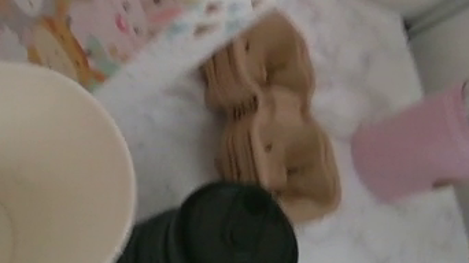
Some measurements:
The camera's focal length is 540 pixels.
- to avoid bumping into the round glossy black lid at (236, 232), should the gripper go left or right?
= left
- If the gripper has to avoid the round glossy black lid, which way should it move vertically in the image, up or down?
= up
